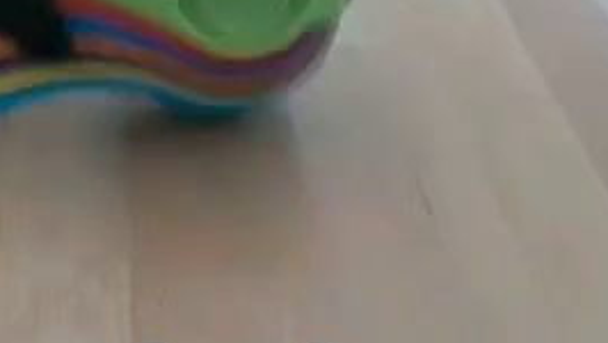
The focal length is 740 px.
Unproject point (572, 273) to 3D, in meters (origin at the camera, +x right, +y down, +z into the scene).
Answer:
(0.096, 0.038, 0.289)

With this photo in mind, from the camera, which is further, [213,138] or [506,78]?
[506,78]

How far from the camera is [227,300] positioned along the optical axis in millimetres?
254

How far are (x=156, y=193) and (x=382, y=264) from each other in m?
0.089

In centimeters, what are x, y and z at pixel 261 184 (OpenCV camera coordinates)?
(-1.8, 0.5, 29.7)

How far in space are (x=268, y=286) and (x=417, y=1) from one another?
20.6 centimetres

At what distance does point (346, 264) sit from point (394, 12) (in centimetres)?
16.8

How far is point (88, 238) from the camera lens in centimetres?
26.3

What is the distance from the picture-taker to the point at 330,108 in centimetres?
33.7

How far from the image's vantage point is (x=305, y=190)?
299 mm

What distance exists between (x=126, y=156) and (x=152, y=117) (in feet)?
0.084

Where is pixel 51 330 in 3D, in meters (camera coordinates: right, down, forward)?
(-0.084, 0.052, 0.233)

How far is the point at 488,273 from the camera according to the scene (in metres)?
0.283

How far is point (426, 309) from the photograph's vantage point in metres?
0.266

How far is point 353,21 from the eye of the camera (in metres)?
0.388

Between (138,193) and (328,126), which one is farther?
(328,126)

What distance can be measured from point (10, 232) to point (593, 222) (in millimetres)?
224

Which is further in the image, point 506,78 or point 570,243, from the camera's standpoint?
point 506,78

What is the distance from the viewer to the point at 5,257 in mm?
252

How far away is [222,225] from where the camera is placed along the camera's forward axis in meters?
0.279

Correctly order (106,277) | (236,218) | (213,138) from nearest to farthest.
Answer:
1. (106,277)
2. (236,218)
3. (213,138)

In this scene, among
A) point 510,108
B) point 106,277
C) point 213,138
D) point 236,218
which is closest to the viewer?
point 106,277

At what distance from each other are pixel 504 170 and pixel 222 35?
5.29 inches
